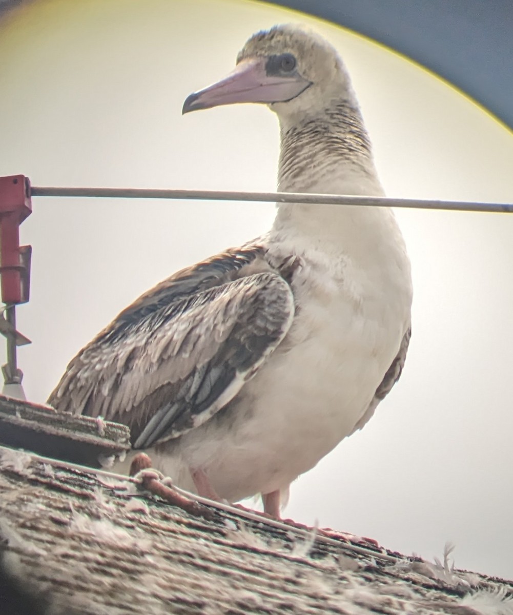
<question>Distance of the red-footed booby at pixel column 266, row 305 from the lens?
(A) 58.1 cm (B) 104.5 cm</question>
<answer>B</answer>
<question>hey which is further back, pixel column 110, row 490 or pixel column 287, row 263
(A) pixel column 110, row 490 (B) pixel column 287, row 263</question>
<answer>B</answer>
<question>pixel column 16, row 7 further than 69 cm from cam
(A) Yes (B) No</question>
<answer>A</answer>
<question>How far does the camera sit from pixel column 287, row 22?
(A) 120.1 cm (B) 65.1 cm</question>
<answer>A</answer>
<question>Measure how far the red-footed booby at pixel column 266, row 305 and pixel column 110, row 490 are from each other.
(A) 89.0 cm (B) 23.9 cm (C) 171.7 cm (D) 46.2 cm</question>
<answer>B</answer>
